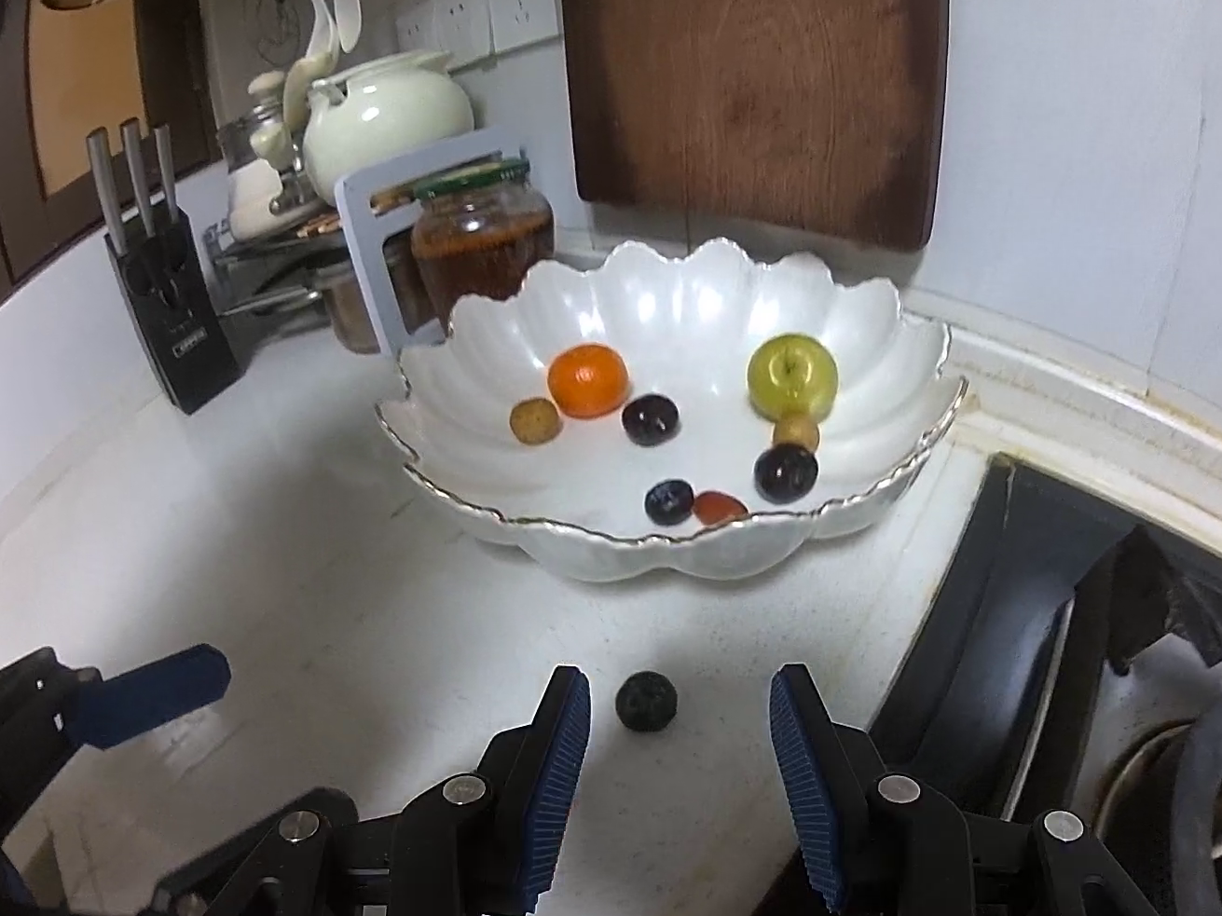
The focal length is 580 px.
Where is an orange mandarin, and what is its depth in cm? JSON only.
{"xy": [588, 379], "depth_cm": 30.4}
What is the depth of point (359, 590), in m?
0.248
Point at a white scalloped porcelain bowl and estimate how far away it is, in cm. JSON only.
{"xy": [895, 331], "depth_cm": 29.2}
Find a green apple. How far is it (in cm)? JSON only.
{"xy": [794, 375], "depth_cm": 27.6}
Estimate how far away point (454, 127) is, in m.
0.367
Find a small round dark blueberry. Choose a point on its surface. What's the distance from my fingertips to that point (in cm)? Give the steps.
Where the fingertips would meet: at (685, 683), depth ~ 12.9 cm
Small round dark blueberry: at (644, 701), depth ~ 18.9 cm
Forward = object depth - fingertip depth = 18.9 - 12.9 = 6.0 cm
Right of the fingertips ~ -1.3 cm
Down from the fingertips ~ 2.4 cm
Total distance = sqrt(forward**2 + right**2 + down**2) = sqrt(6.0**2 + (-1.3)**2 + 2.4**2) = 6.6 cm
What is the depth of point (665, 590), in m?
0.240
